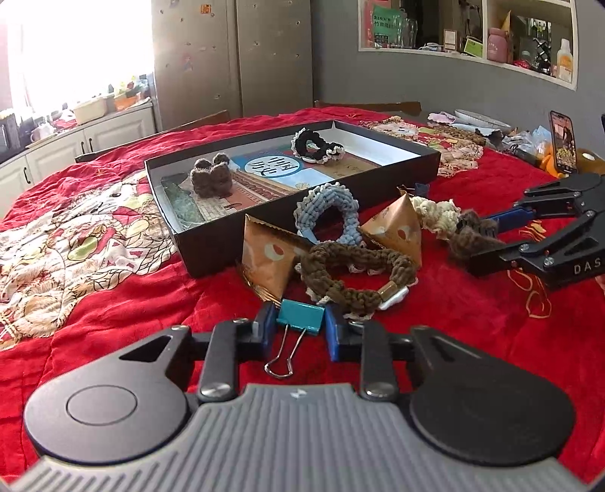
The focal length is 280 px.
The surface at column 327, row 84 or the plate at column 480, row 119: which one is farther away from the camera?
The surface at column 327, row 84.

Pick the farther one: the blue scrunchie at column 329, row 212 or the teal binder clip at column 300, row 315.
The blue scrunchie.

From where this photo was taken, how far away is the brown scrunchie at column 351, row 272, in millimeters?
Around 192mm.

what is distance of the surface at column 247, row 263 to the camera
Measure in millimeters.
Around 179mm.

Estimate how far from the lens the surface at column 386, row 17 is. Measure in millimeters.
Around 1008mm.

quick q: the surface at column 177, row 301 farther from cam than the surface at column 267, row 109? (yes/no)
No.

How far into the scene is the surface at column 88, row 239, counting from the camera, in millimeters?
Around 243mm.

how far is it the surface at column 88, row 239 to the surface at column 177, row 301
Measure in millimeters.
Around 165mm.

